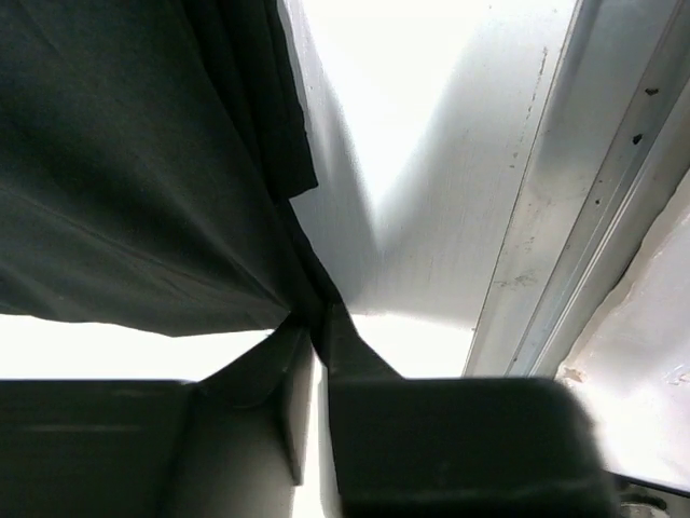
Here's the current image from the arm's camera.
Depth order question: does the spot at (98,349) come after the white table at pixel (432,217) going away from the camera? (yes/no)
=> Yes.
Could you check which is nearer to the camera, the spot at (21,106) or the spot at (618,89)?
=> The spot at (618,89) is closer.
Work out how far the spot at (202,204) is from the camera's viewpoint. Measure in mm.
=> Roughly 117 mm from the viewpoint.
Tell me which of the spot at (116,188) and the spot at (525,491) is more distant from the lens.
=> The spot at (116,188) is the farther one.
